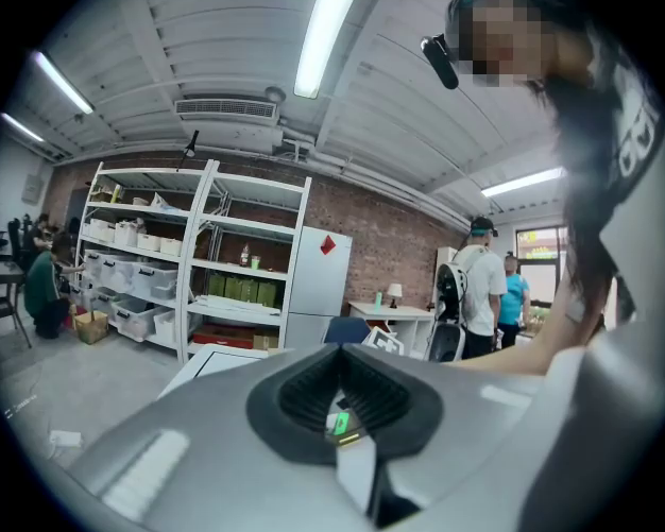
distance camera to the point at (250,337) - 1.56 m
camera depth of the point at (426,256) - 2.80 m
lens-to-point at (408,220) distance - 2.66 m
